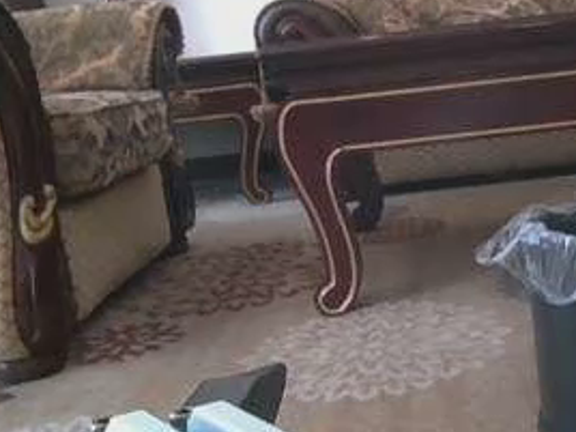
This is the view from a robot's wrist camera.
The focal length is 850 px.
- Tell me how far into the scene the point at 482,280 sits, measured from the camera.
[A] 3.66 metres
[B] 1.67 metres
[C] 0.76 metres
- [B] 1.67 metres
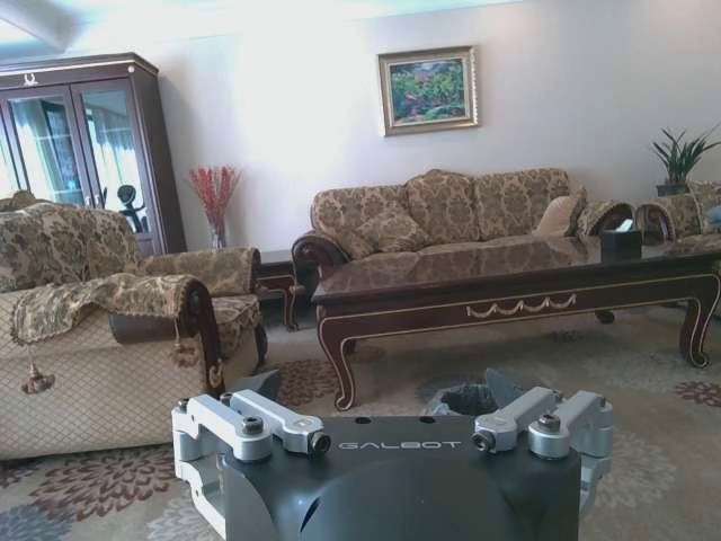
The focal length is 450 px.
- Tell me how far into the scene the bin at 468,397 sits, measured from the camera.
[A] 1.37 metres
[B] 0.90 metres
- [A] 1.37 metres
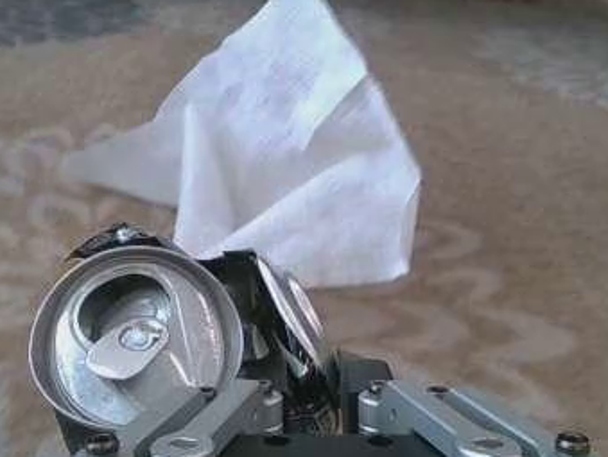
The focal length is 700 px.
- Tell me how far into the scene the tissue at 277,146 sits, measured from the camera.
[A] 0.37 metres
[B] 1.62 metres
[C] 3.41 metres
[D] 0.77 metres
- [A] 0.37 metres
